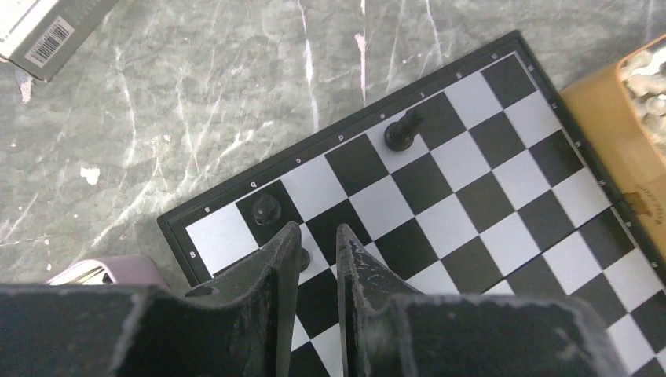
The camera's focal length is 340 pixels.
Please report the distance between the lens and the board. I need it in mm. ~224 mm
width of the black pawn at (267,208)? I need it in mm. ~17 mm
For this image, determine the depth of the black pawn at (267,208). I need it in mm. ~207 mm
